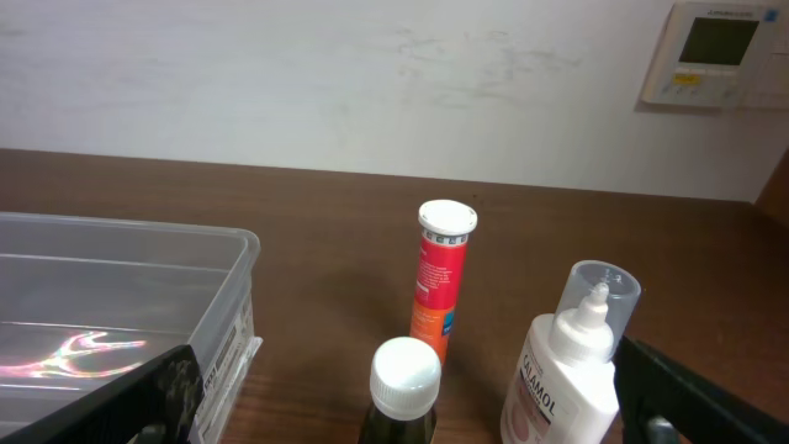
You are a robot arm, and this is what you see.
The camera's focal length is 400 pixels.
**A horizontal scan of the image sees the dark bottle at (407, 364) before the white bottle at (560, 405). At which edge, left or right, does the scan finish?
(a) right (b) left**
a

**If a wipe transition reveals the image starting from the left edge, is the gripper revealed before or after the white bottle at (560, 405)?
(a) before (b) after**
a

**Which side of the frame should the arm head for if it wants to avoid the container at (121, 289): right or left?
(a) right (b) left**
a

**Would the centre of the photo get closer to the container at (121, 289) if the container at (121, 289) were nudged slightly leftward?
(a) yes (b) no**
b

